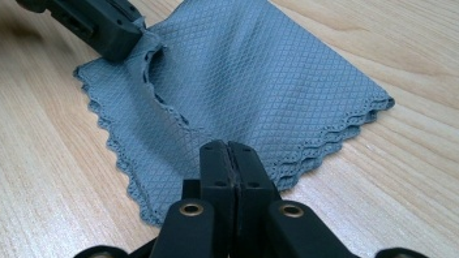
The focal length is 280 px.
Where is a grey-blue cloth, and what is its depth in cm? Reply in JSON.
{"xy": [227, 76], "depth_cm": 13.6}
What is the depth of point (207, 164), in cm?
8.5
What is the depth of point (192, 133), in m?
0.114
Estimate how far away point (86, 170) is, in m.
0.126
